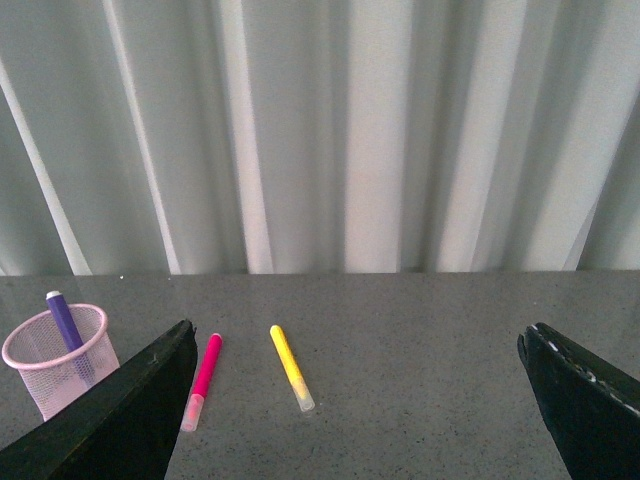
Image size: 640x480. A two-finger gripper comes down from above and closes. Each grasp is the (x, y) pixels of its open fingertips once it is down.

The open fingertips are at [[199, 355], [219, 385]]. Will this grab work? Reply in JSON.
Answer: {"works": false, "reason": "slips"}

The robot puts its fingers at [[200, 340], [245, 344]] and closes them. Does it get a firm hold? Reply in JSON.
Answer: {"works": false, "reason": "off_balance"}

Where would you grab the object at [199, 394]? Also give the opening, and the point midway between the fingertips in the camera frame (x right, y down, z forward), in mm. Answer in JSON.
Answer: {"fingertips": [[192, 375], [221, 375]], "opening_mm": 33, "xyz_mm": [-131, 152, 460]}

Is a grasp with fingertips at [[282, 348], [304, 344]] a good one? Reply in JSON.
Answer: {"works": false, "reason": "finger_hits_object"}

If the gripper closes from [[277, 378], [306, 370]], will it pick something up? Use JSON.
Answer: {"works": true}

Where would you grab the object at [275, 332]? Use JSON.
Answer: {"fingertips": [[273, 369], [302, 360]]}

